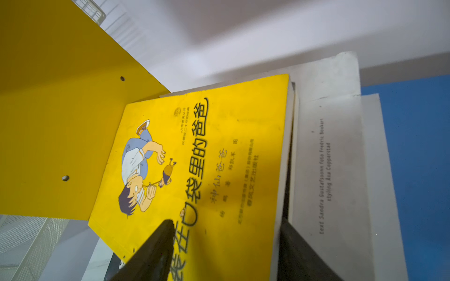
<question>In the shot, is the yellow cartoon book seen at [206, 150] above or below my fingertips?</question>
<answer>The yellow cartoon book seen at [206, 150] appears above the fingertips in the shot.</answer>
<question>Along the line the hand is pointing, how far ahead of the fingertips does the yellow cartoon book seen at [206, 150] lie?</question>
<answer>3.1 centimeters.</answer>
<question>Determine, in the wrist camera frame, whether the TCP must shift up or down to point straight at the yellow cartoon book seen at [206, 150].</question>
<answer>Shift up, then it points at the yellow cartoon book seen at [206, 150].</answer>
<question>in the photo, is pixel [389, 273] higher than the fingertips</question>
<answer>No.</answer>
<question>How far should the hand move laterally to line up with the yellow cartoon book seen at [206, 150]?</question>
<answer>1.2 centimeters to the left, approximately.</answer>
